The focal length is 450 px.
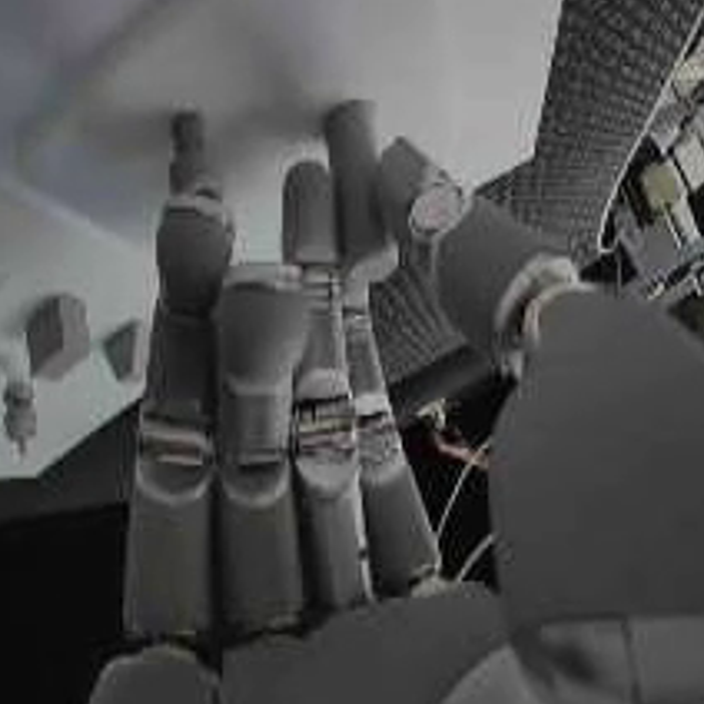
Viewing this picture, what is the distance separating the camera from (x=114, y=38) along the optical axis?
85 mm

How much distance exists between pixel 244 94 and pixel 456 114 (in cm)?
9.0

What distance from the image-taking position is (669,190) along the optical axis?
3.747 ft

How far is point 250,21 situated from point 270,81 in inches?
0.73

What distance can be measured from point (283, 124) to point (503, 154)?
0.13m

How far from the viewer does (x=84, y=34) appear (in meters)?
0.08

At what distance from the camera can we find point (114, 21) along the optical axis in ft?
0.27

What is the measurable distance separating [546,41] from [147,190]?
0.15m

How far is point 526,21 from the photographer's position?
0.13 meters

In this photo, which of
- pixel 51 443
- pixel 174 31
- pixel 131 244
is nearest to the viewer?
pixel 174 31

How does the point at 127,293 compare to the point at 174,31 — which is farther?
the point at 127,293

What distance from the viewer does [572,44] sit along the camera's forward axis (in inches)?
6.03

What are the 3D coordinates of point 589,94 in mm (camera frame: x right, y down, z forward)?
(118, -107, 190)

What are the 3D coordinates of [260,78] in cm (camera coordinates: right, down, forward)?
(-2.6, -5.7, 11.0)

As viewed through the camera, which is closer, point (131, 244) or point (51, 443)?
point (131, 244)

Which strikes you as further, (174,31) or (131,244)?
(131,244)

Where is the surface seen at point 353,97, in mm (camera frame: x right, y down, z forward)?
(-1, -64, 132)

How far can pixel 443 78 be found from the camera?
142 millimetres

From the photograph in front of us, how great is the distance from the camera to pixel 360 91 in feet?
0.43

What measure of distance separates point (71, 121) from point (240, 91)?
0.04 metres

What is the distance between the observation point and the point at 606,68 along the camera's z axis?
0.570 feet

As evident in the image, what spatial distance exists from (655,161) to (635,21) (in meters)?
1.34

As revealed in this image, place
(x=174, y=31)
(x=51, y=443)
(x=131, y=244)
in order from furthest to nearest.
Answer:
(x=51, y=443) → (x=131, y=244) → (x=174, y=31)
